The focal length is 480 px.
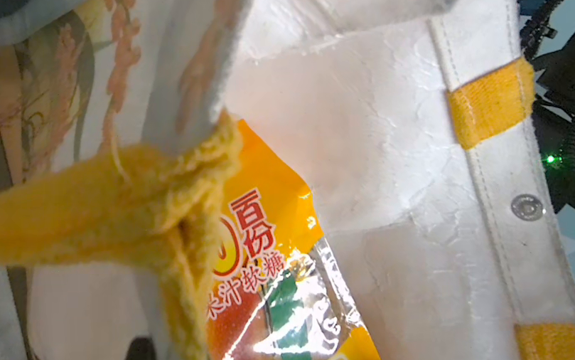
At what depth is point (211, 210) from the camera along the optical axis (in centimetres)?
7.9

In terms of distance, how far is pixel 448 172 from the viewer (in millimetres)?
257

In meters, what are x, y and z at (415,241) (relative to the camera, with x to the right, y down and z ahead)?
(0.061, 0.027, 0.277)

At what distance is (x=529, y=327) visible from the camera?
26.9 centimetres

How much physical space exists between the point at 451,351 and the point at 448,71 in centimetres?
13.3

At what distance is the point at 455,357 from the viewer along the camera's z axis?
10.99 inches

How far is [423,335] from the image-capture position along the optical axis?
28.2 cm

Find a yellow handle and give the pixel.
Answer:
[66, 221]

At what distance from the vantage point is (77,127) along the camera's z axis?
0.15m

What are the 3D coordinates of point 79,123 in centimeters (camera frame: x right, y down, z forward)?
(-6.9, -1.7, 14.7)

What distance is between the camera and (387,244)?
0.28m

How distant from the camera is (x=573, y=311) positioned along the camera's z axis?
10.29 inches

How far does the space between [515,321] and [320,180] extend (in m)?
0.10
